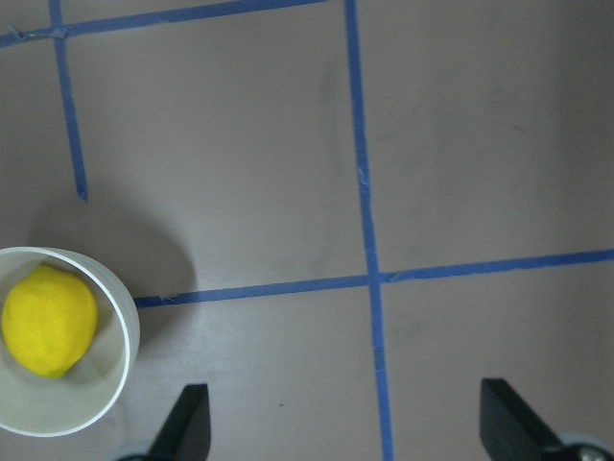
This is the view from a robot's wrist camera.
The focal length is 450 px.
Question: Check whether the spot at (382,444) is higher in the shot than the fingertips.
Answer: No.

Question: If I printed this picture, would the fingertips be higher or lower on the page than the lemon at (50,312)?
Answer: Lower.

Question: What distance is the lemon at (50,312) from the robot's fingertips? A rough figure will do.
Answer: About 0.29 metres.

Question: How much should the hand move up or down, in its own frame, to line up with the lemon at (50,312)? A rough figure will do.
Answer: Down by 0.03 metres.

